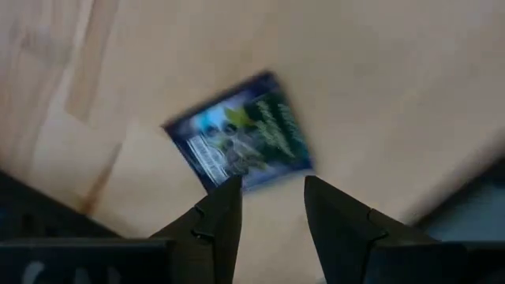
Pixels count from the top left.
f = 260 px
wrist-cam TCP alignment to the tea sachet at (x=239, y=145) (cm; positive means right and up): -2, +0
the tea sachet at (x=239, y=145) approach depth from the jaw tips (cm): 5
